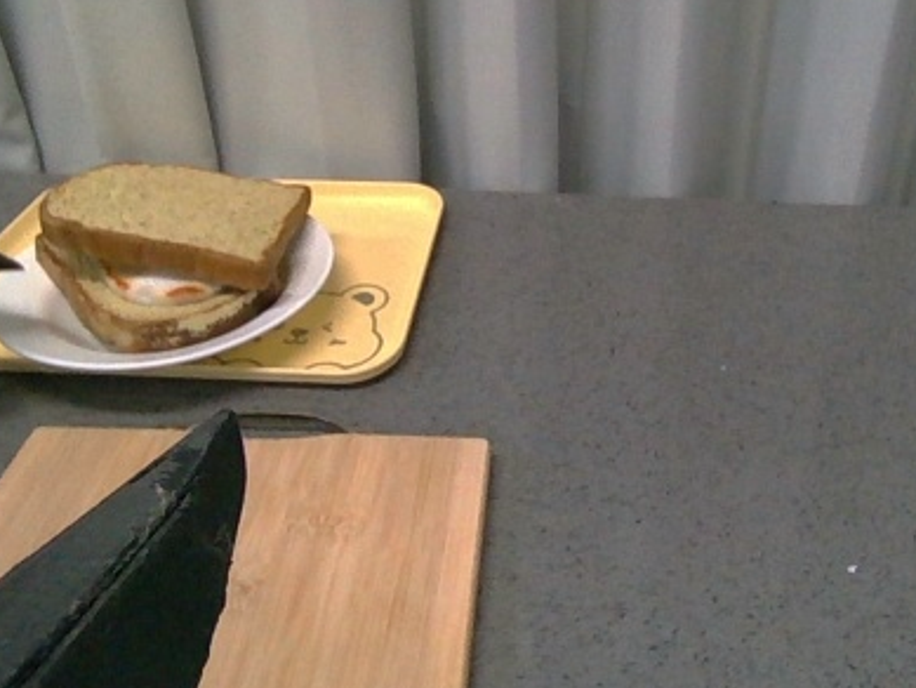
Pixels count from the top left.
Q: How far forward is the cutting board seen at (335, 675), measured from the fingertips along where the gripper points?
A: 14.9 centimeters.
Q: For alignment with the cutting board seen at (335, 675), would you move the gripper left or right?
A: Left.
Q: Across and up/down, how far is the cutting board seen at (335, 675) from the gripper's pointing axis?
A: 8.5 centimeters to the left and 26.1 centimeters down.
